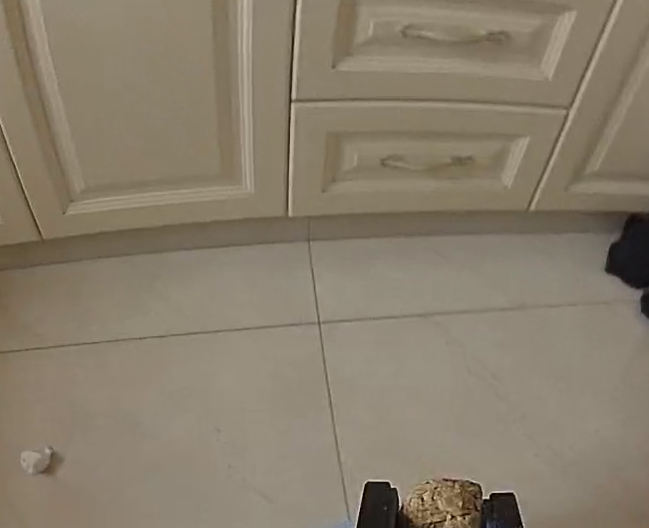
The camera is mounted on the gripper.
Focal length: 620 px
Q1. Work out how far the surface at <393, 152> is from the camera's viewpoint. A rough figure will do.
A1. 81 centimetres

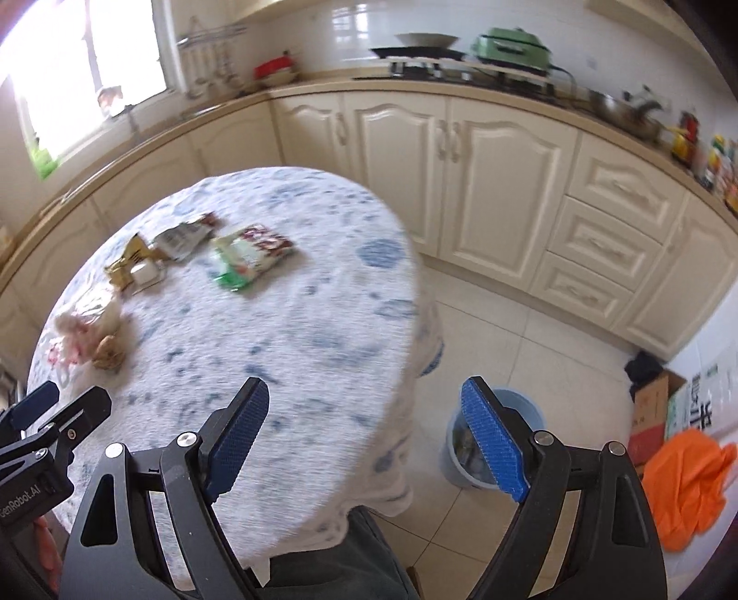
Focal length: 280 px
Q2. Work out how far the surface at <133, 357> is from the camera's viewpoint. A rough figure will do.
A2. 18 centimetres

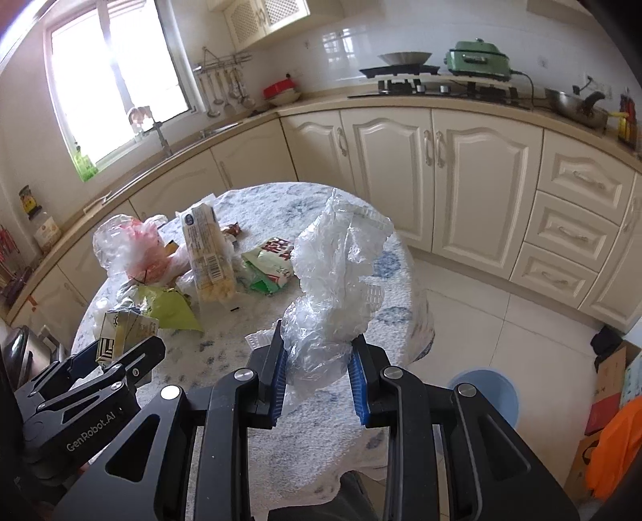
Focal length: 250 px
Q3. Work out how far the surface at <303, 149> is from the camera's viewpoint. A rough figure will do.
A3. 114 centimetres

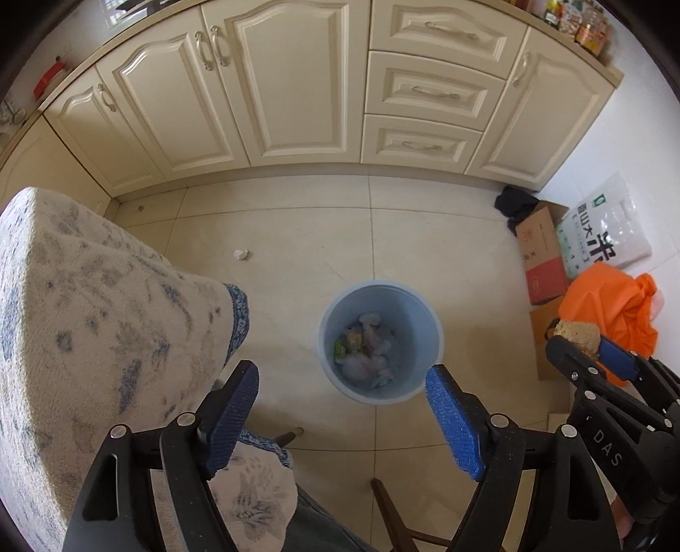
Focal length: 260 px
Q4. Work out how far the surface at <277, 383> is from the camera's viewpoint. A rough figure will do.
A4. 68 centimetres

